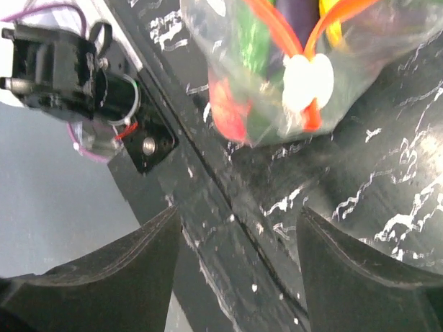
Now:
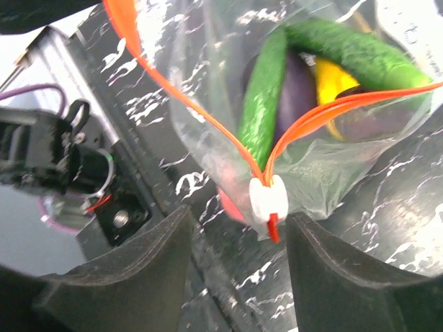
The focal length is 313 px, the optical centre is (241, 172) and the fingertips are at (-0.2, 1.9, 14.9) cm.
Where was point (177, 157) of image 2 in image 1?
[203, 82]
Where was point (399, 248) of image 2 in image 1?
[439, 177]
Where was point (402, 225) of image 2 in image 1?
out of view
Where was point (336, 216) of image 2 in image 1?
[370, 144]
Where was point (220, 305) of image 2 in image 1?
[248, 231]
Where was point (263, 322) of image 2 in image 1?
[289, 248]
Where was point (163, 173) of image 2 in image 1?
[189, 101]
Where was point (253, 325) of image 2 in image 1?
[279, 250]
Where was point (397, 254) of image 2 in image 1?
[437, 184]
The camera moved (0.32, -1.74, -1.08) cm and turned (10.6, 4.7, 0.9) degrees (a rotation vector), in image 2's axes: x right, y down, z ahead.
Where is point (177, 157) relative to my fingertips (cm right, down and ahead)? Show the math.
Match in image 1: (203, 82)
Lens distortion: small
Corrected for the turn = (203, 82) rotated by (-10.6, -4.7, -0.9) degrees = (177, 142)
Shift in y = 142 - 157 = -15 px
Pixels from centre = 142 - 172 = -30 px
Depth = (focal length * move down - pixels from centre * move ahead) / shift = (313 * (-1.74) - (-30) * (-1.08)) / (-15) = (-544.62 - 32.4) / (-15) = -577.02 / (-15) = 38.5 cm
Right of the camera = (x - centre x) * depth / focal length = (177 - 241) * 38.5 / 313 = -7.9 cm
Down from the camera = (y - centre y) * depth / focal length = (157 - 172) * 38.5 / 313 = -1.8 cm
Offset = (right, down, depth) - fingertips = (-7.9, -1.8, 38.5) - (-0.2, 1.9, 14.9) = (-7.7, -3.7, 23.6) cm
If I closed now, would that point be between the fingertips? no
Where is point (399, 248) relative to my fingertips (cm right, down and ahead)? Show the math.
Match in image 1: (439, 177)
Lens distortion: small
Corrected for the turn = (439, 177) rotated by (-10.6, -4.7, -0.9) degrees = (409, 231)
Shift in y = 231 - 248 = -17 px
Pixels from centre = 231 - 172 = 59 px
Depth = (focal length * move down - pixels from centre * move ahead) / shift = (313 * (-1.74) - 59 * (-1.08)) / (-17) = (-544.62 - (-63.72)) / (-17) = -480.9 / (-17) = 28.3 cm
Right of the camera = (x - centre x) * depth / focal length = (399 - 241) * 28.3 / 313 = 14.3 cm
Down from the camera = (y - centre y) * depth / focal length = (248 - 172) * 28.3 / 313 = 6.9 cm
Offset = (right, down, depth) - fingertips = (14.3, 6.9, 28.3) - (-0.2, 1.9, 14.9) = (14.5, 5.0, 13.4) cm
If I closed now, would that point be between the fingertips? no
